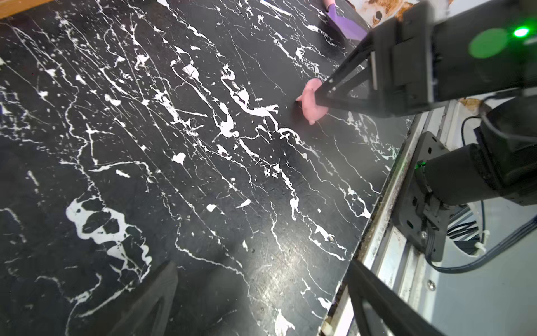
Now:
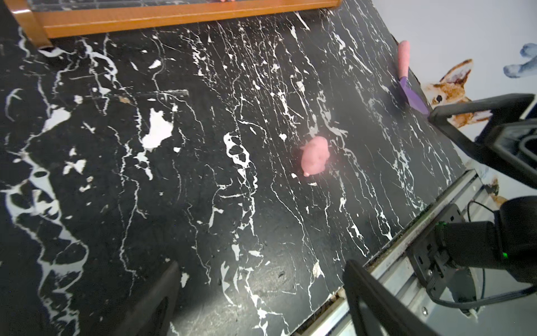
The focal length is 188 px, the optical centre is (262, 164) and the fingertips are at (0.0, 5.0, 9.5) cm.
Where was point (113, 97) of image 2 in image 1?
out of view
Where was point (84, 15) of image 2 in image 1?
out of view
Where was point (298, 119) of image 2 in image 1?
[198, 120]
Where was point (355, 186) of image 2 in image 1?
[306, 173]
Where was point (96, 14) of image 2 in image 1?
out of view
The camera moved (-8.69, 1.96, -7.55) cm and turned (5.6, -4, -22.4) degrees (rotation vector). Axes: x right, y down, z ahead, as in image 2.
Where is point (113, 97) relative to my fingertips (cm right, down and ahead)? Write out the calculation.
Same point in image 1: out of view, so can't triangulate
Depth by eye ~ 17.8 cm
Right of the camera ~ -14.1 cm
Down from the camera ~ -5.9 cm
From the fingertips = (right, down, depth) - fingertips = (-14.1, -5.9, 17.8) - (0.0, 5.0, 9.5) = (-14.1, -10.9, 8.3) cm
Between the fingers? no
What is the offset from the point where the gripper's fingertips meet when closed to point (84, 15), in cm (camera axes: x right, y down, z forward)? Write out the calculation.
Same point in image 1: out of view, so can't triangulate
Depth by eye ~ 17.0 cm
Right of the camera ~ -16.2 cm
Down from the camera ~ -12.7 cm
From the fingertips = (right, down, depth) - fingertips = (-16.2, -12.7, 17.0) - (0.0, 5.0, 9.5) = (-16.2, -17.7, 7.5) cm
Between the fingers? no
